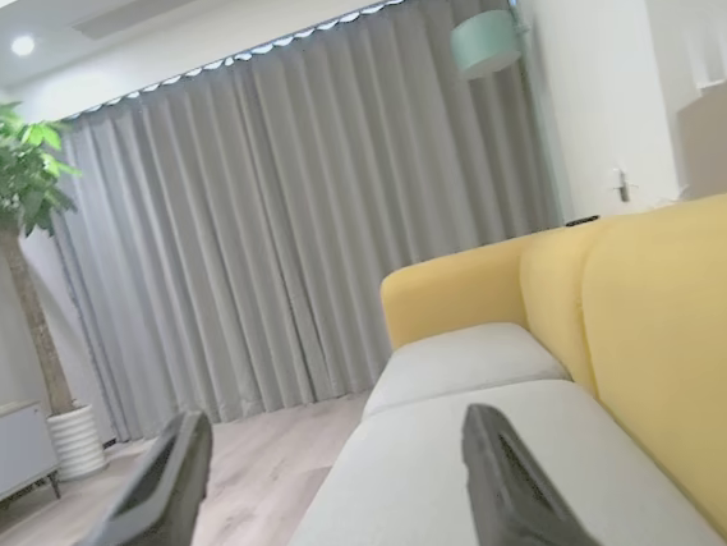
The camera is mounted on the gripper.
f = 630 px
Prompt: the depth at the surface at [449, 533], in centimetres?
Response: approx. 72 cm

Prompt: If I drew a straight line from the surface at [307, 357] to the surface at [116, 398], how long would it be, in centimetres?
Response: approx. 131 cm

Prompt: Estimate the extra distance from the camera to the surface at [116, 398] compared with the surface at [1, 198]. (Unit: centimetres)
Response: approx. 83 cm

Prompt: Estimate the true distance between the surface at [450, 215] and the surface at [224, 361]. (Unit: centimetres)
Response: approx. 160 cm

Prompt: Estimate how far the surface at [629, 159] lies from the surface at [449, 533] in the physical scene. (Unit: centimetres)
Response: approx. 159 cm

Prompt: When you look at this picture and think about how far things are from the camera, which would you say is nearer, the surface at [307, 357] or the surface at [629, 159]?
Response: the surface at [629, 159]

